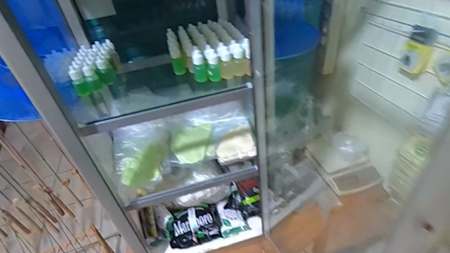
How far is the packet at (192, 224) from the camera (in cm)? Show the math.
Opposite edges: (172, 226), (220, 226)
Real size ≈ 12.8 cm
Size in pixels = 220 - 172 = 48 px
Focal length ≈ 260 px
Depth = focal length × real size / size in pixels = 260 × 12.8 / 48 = 69.3 cm
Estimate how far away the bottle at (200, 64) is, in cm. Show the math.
Opposite edges: (196, 45), (200, 82)
Real size ≈ 6.9 cm
Size in pixels = √((200 - 196)² + (82 - 45)²) = 37 px
Depth = focal length × real size / size in pixels = 260 × 6.9 / 37 = 48.5 cm
